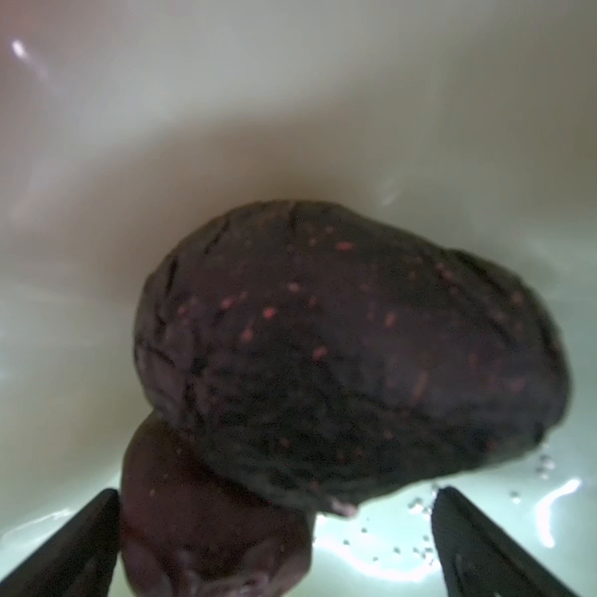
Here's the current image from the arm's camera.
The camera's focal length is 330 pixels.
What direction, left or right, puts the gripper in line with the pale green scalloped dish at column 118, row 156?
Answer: left
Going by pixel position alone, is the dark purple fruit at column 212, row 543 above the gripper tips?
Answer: no
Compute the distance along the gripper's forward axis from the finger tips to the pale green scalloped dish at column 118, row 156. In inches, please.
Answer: 0.5 in
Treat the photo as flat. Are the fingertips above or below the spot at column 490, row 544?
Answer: above
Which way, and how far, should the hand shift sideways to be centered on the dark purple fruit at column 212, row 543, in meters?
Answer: 0.013 m left
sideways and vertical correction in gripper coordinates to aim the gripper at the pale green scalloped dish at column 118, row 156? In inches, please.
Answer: 1.2 in left, 3.3 in up
